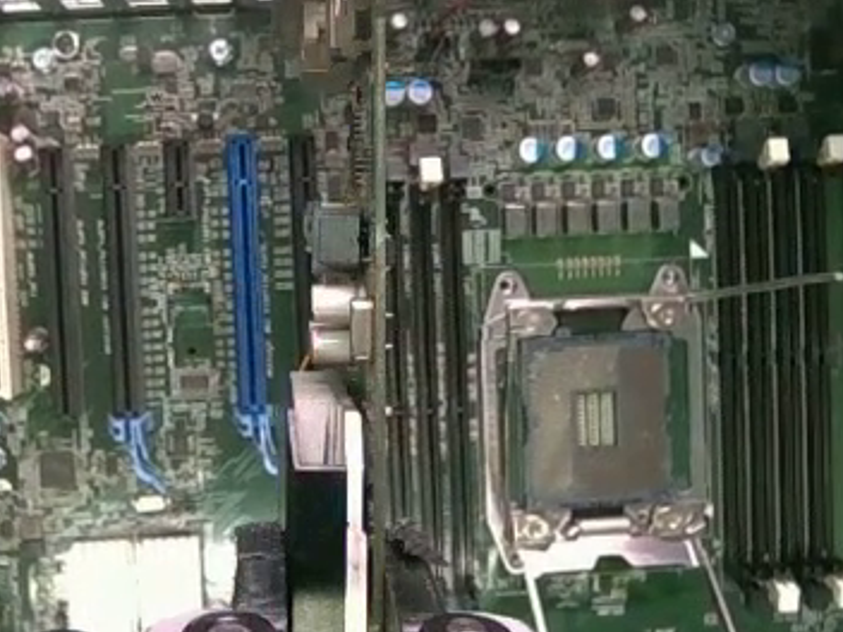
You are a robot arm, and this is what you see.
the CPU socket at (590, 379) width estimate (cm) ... 7.6
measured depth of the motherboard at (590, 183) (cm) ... 31.8
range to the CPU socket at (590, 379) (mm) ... 319
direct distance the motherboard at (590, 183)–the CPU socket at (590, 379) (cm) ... 6.6
